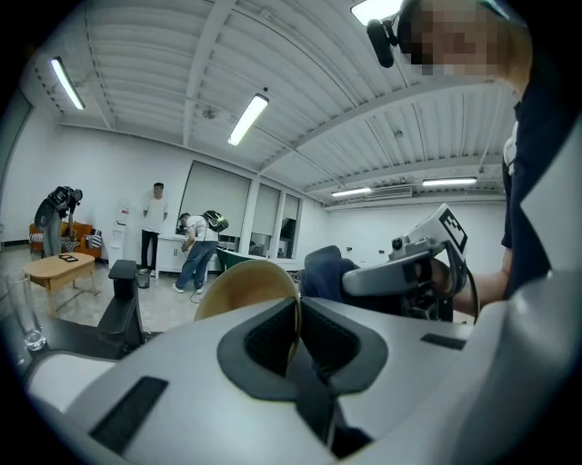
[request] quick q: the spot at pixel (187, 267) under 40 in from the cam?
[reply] No.
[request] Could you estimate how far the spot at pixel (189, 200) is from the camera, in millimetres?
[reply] 2664 mm, roughly.
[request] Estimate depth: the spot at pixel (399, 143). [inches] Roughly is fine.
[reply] Depth: 70 in.
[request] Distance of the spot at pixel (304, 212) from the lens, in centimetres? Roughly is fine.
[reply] 474 cm from the camera.
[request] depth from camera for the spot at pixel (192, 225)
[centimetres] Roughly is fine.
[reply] The depth is 179 cm.
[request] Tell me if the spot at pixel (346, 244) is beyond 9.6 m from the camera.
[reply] No.
